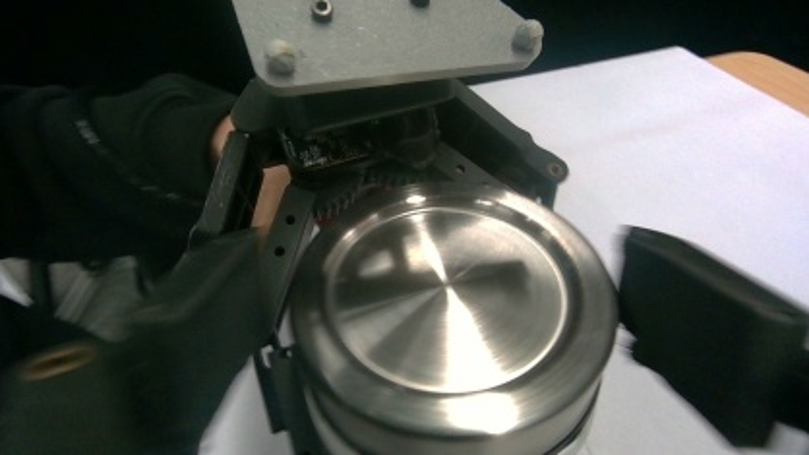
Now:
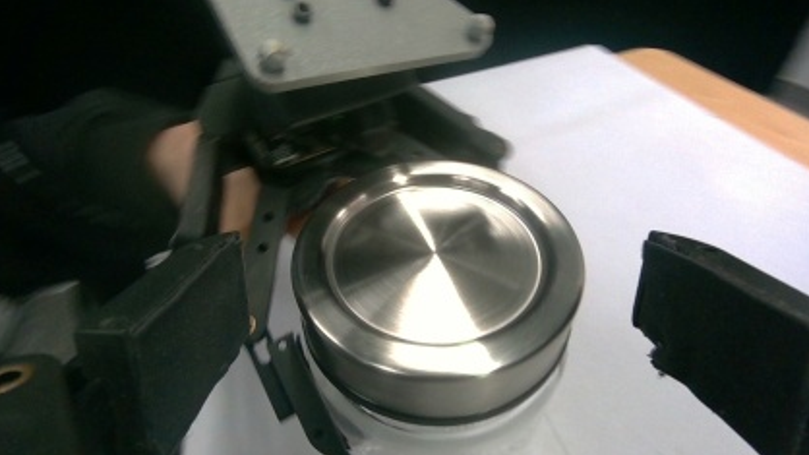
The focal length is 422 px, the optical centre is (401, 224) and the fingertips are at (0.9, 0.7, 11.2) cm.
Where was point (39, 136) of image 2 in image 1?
[113, 117]
